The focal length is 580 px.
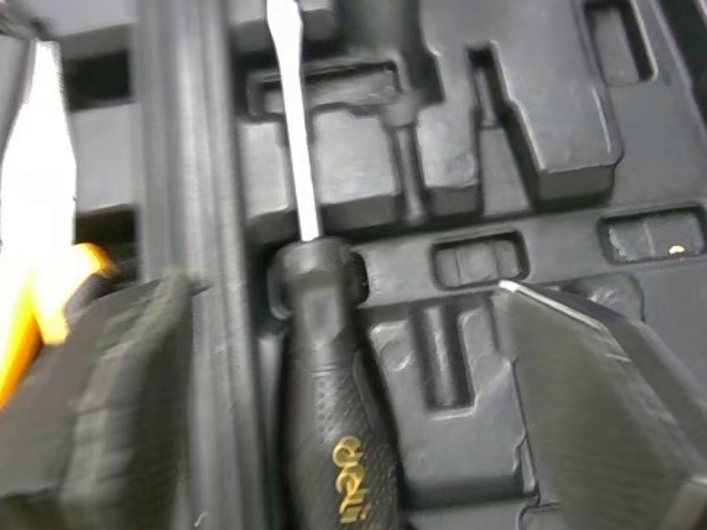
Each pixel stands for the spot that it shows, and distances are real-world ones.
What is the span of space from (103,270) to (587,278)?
0.408 feet

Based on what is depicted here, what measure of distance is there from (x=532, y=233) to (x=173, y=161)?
0.097 metres

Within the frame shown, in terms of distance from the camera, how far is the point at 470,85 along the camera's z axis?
0.500ft

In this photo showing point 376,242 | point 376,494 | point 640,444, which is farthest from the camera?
point 376,242

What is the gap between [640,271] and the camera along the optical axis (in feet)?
0.489

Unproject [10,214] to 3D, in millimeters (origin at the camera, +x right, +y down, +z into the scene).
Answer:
(-94, -14, 153)

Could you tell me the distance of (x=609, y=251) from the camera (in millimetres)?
155

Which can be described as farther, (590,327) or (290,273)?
(290,273)

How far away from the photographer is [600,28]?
0.565ft

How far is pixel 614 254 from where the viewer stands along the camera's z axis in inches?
6.13

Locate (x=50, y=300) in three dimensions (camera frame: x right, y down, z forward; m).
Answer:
(-0.078, 0.009, 0.144)

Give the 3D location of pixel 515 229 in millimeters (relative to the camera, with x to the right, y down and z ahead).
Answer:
(43, -10, 156)

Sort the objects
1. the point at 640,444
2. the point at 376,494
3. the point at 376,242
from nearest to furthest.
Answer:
the point at 640,444
the point at 376,494
the point at 376,242

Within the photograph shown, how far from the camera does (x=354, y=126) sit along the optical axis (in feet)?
0.500

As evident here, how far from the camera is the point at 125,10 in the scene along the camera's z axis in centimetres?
16.1

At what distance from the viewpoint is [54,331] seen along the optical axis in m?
0.143

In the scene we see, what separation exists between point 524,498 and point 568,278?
5.6cm

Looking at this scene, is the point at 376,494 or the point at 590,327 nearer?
the point at 590,327

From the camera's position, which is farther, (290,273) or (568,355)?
(290,273)

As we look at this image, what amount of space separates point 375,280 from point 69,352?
0.097 metres

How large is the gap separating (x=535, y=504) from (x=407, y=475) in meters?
0.034

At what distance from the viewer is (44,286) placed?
5.74 inches

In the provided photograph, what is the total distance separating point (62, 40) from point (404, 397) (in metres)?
0.140
